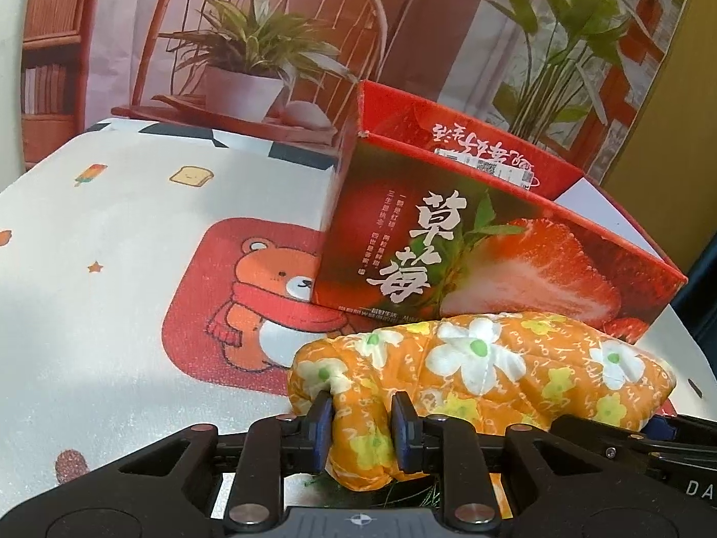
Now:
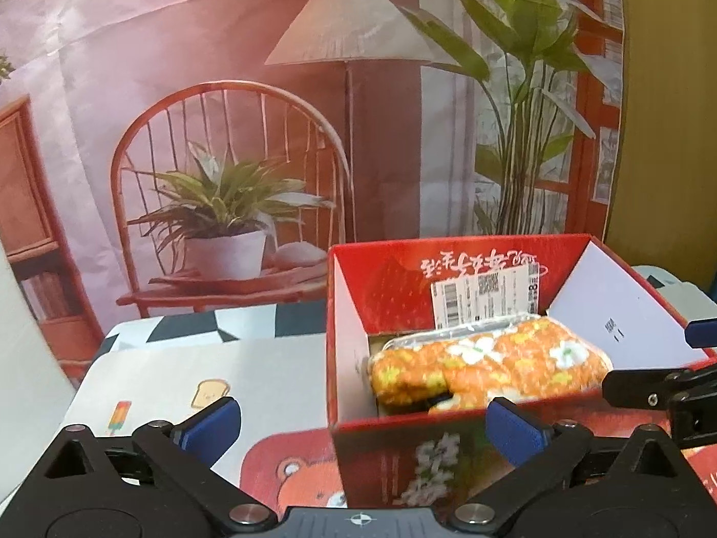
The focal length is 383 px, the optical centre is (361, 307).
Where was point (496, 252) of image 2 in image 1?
[501, 145]
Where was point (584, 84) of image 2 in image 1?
[613, 77]
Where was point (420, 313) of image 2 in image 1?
hidden
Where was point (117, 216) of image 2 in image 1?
[152, 26]
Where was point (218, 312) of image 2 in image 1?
[215, 131]
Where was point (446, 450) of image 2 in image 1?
[449, 214]
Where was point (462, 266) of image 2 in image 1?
[468, 144]
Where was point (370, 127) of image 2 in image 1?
[417, 28]
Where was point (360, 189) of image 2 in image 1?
[386, 77]
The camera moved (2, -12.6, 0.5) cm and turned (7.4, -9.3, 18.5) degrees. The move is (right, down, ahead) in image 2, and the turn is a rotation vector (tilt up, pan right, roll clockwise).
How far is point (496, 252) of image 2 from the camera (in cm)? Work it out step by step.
Same point in image 1: (501, 145)
Lens distortion: too large to triangulate
Estimated depth ≈ 37.2 cm
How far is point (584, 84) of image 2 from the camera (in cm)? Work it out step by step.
Same point in image 1: (613, 77)
Lens distortion: too large to triangulate
Estimated depth ≈ 46.6 cm
